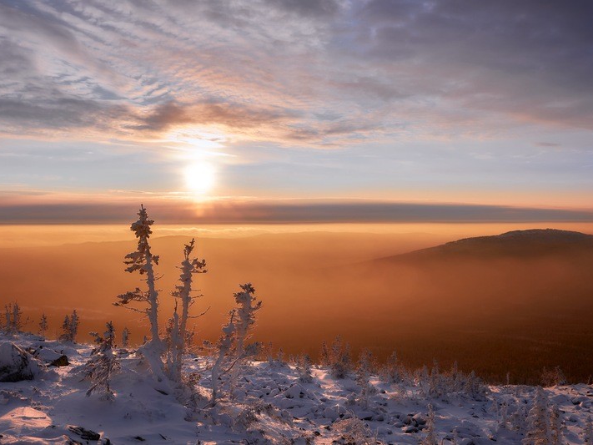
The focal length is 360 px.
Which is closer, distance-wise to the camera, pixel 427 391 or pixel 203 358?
pixel 427 391

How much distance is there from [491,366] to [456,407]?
54.8 meters

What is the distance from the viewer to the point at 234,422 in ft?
45.0

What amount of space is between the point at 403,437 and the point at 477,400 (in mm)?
10264

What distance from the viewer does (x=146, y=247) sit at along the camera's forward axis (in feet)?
55.5

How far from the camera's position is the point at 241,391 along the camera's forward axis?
2162 cm

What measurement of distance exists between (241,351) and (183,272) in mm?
4722

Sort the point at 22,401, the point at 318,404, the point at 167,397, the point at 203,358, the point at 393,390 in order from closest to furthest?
1. the point at 22,401
2. the point at 167,397
3. the point at 318,404
4. the point at 393,390
5. the point at 203,358

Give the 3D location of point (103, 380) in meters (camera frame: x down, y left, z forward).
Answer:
(5.66, 6.89, 12.77)

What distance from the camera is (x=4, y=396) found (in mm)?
11911

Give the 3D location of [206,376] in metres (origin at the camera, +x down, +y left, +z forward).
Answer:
(10.57, 6.20, 24.73)

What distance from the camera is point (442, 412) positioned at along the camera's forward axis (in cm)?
2220

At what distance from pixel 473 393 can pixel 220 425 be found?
20020 millimetres

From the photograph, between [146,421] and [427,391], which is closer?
[146,421]

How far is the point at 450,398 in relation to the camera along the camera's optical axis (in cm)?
2460

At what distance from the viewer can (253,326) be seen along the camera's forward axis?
1710 cm

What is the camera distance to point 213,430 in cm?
1301

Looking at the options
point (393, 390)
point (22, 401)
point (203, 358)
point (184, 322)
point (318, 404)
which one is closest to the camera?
point (22, 401)

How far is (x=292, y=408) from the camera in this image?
2059cm

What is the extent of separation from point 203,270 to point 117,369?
5493mm

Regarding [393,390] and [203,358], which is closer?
[393,390]

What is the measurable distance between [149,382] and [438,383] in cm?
1935

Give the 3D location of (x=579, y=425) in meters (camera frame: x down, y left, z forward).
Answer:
(11.61, -16.10, 21.28)
